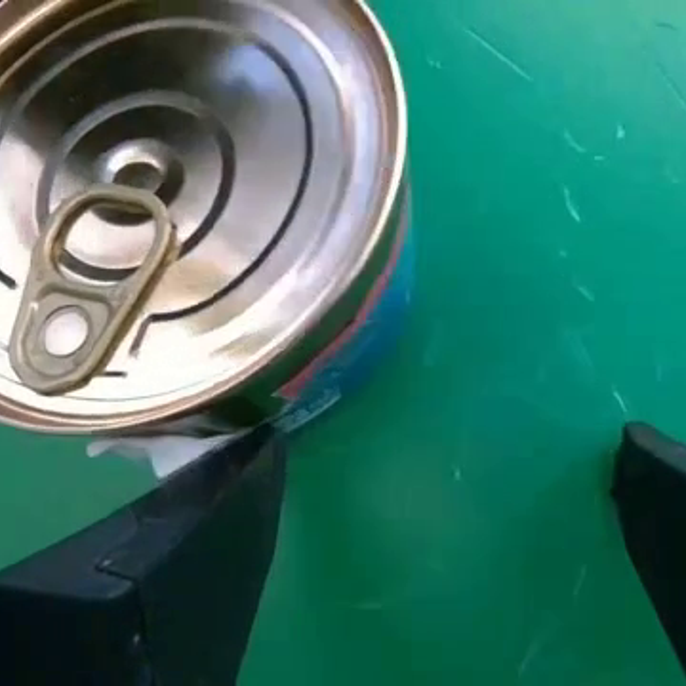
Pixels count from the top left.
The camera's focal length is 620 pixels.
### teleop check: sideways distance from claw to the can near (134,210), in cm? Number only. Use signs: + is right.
-5.0

